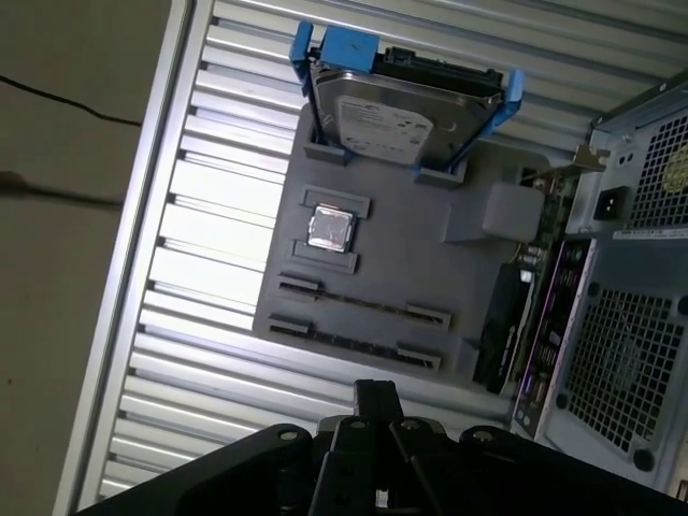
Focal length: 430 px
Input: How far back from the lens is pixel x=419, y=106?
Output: 9.1 inches
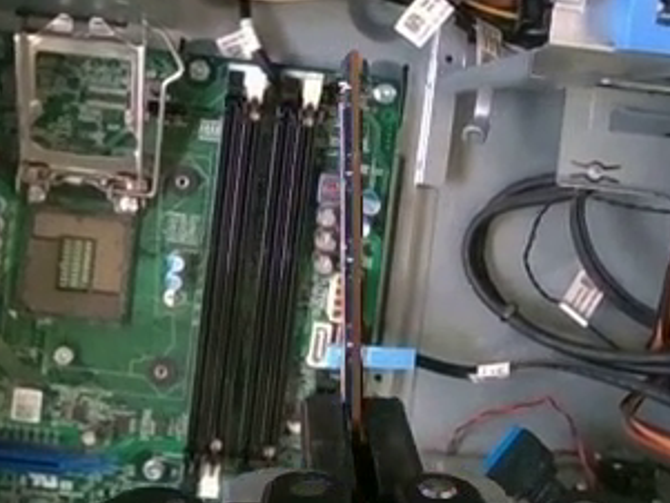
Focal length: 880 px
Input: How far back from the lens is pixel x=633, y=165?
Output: 12.0 inches
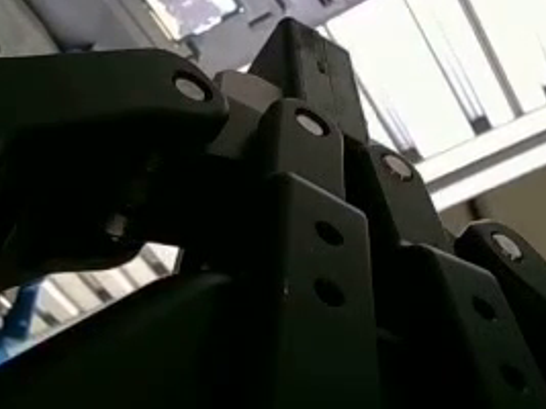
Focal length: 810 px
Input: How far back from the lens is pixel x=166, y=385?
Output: 3.0 inches
